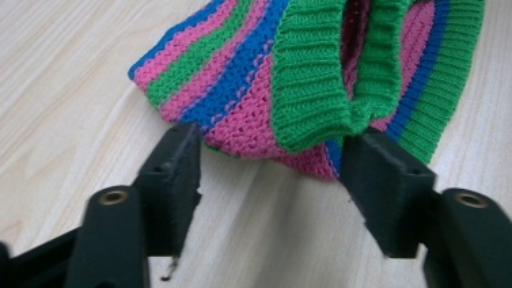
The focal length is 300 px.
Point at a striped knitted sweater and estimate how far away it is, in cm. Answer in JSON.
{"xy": [325, 50], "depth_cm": 8.0}
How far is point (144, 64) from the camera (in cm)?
13.6
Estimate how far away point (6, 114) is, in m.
0.17
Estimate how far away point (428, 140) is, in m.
0.13
